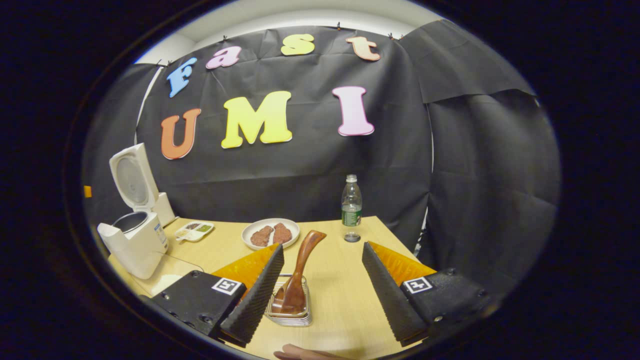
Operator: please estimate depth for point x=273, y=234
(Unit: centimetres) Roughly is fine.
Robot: 50 cm
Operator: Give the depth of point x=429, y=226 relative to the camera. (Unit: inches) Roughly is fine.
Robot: 30 in
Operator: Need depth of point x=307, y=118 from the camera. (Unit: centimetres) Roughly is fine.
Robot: 68 cm
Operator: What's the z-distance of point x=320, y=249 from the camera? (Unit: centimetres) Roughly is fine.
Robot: 43 cm
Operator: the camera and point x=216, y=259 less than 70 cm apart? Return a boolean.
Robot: true
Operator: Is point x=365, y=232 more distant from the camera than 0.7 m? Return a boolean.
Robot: false
